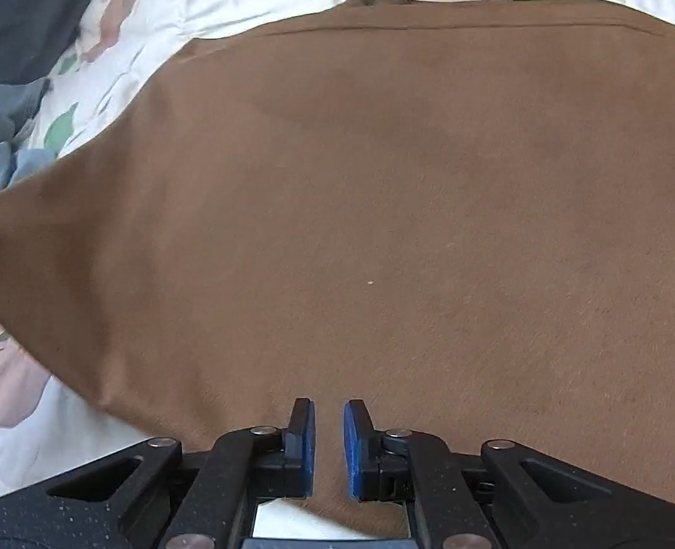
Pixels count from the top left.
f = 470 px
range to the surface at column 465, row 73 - 0.28 m.
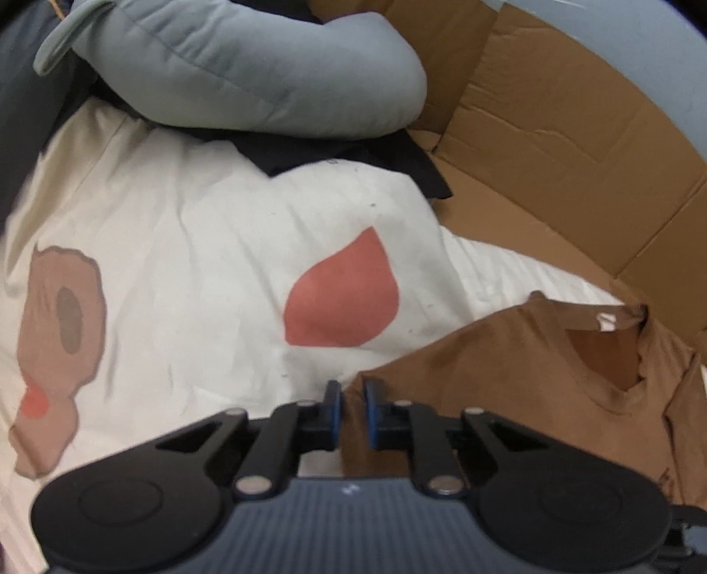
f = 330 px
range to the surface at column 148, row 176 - 0.15 m.
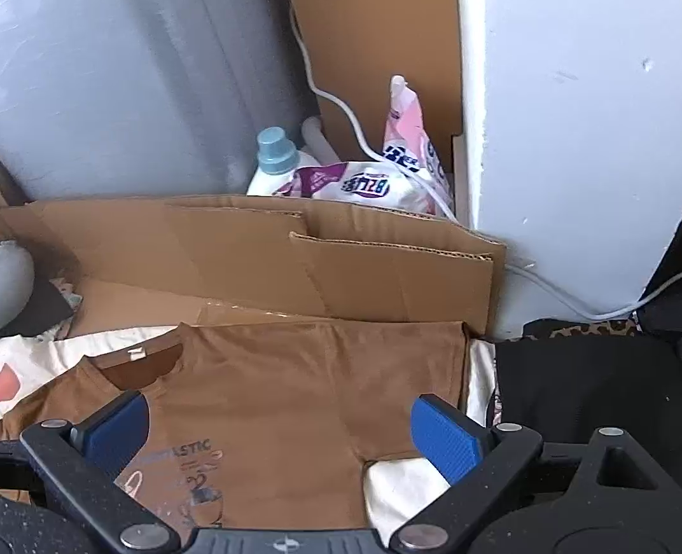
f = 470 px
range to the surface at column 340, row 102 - 0.77 m.
